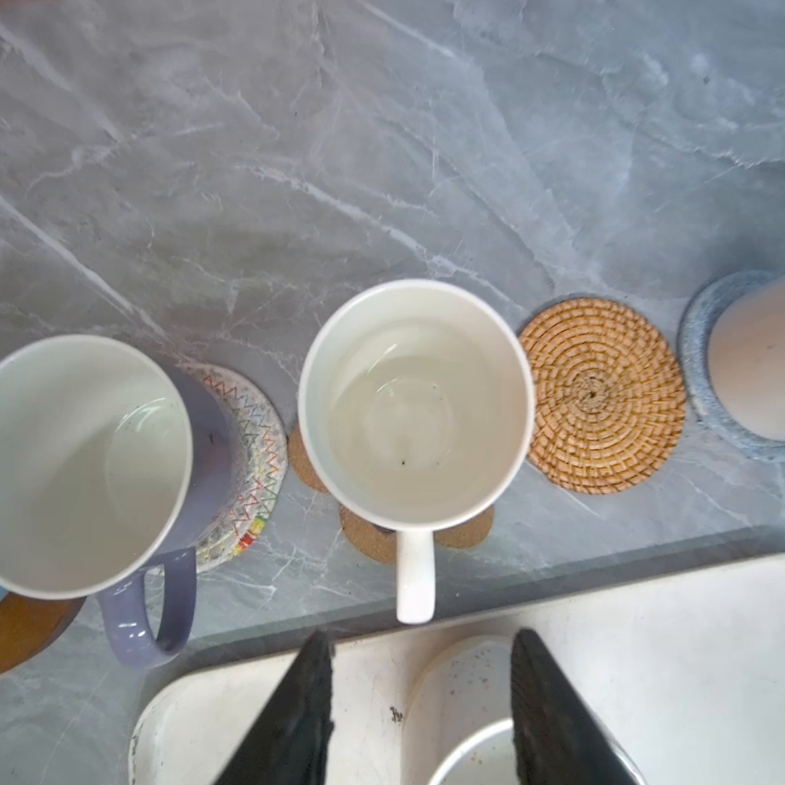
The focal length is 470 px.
### you're the gripper. is the white cup at [410, 384] less than 4.6 inches from your fingertips? Yes or no?
no

### Along the line the hand is pointing, how far ahead of the fingertips does the rattan coaster at [610, 413] lie? Measure in inches.
6.9 inches

### On which side, left or right, of the fingers is the rattan coaster at [610, 413]?
right

